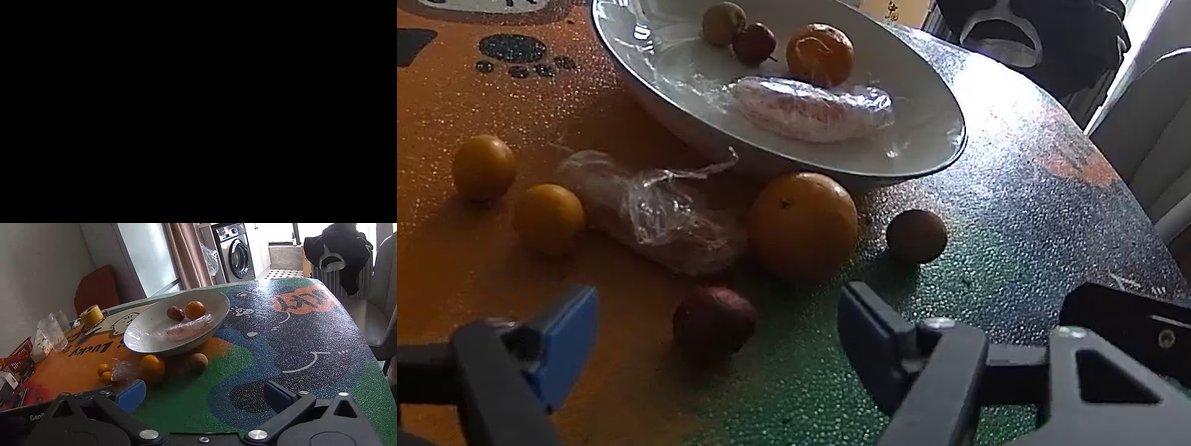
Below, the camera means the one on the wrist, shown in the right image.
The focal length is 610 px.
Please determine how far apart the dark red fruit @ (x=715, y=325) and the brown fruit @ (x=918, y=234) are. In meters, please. 0.112 meters
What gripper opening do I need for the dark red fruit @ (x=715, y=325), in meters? 0.024 meters
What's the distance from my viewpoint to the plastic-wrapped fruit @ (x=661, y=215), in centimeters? 19.8 centimeters
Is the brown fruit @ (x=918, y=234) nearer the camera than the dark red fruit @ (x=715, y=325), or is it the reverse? the dark red fruit
